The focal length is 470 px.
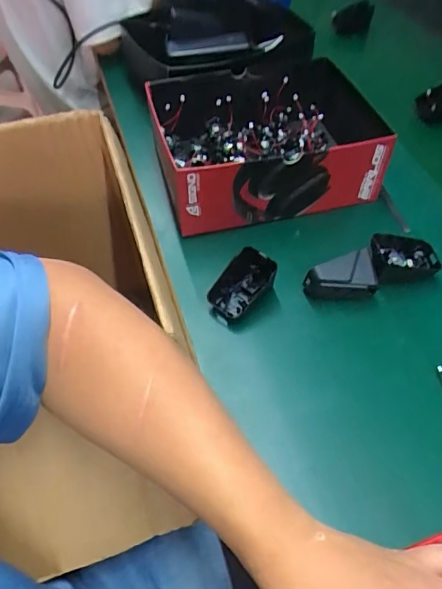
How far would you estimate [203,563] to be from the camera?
18.35 inches

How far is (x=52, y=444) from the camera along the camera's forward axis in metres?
0.394

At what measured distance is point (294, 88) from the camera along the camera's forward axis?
0.595 meters

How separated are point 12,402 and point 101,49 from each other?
1.994 ft

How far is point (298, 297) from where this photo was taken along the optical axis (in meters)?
0.472

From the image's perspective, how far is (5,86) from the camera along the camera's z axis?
152.8cm

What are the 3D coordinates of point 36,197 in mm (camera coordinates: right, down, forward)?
(-252, -132, 637)

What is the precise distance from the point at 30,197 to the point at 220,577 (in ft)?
1.693

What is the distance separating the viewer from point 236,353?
44.4 cm

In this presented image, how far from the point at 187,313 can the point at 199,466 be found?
0.641 feet

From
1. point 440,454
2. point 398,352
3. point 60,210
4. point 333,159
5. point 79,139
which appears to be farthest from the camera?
point 60,210

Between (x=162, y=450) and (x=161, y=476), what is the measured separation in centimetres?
2.0

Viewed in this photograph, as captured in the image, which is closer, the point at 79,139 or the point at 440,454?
the point at 440,454

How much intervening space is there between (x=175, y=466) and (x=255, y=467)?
5.5 centimetres

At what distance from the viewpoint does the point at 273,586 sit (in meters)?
0.278

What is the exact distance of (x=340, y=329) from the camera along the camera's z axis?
0.442 m

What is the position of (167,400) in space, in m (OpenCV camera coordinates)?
(-0.035, 0.069, 0.304)

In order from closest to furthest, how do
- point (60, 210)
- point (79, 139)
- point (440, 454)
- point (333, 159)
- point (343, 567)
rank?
point (343, 567), point (440, 454), point (333, 159), point (79, 139), point (60, 210)

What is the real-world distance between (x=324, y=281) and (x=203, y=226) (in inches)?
6.20

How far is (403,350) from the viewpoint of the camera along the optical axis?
1.397 feet

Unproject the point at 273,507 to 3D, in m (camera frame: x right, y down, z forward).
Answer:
(0.034, 0.137, 0.301)

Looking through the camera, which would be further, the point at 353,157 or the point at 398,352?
the point at 353,157

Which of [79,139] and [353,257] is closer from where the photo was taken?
[353,257]
